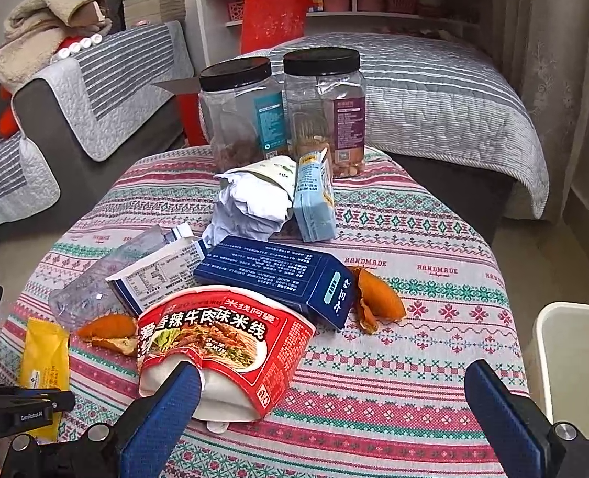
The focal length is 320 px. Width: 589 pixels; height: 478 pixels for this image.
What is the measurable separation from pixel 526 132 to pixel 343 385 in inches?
17.06

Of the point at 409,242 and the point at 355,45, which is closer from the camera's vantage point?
the point at 409,242

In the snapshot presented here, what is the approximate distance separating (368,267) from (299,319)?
0.323 ft

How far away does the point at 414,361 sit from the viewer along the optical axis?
0.228 m

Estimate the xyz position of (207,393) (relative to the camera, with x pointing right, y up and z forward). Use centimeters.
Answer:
(-5.6, -9.2, 17.7)

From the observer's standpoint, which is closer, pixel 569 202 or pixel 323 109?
pixel 323 109

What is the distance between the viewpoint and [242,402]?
18.1 centimetres

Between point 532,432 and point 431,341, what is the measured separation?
19.5 cm

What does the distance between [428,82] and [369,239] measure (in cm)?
27.8

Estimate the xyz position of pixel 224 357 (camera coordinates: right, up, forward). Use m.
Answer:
(-0.044, -0.070, 0.182)

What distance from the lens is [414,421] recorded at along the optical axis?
0.632ft

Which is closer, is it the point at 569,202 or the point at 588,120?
the point at 588,120

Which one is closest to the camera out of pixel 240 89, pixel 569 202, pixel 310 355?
pixel 310 355

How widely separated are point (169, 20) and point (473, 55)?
108.0 cm

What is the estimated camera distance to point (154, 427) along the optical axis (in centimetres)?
7.4

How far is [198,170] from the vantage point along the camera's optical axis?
474 mm

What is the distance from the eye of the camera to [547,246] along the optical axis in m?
0.626

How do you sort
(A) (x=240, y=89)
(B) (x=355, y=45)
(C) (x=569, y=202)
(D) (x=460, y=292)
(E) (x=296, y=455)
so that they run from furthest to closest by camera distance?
1. (C) (x=569, y=202)
2. (B) (x=355, y=45)
3. (A) (x=240, y=89)
4. (D) (x=460, y=292)
5. (E) (x=296, y=455)

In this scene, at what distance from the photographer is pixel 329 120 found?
0.368 meters

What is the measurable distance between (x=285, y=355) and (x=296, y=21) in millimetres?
928

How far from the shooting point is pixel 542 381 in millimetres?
186

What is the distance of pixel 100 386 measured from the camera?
0.787 feet

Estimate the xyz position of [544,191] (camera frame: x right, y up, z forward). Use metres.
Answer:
(0.424, 0.097, 0.431)
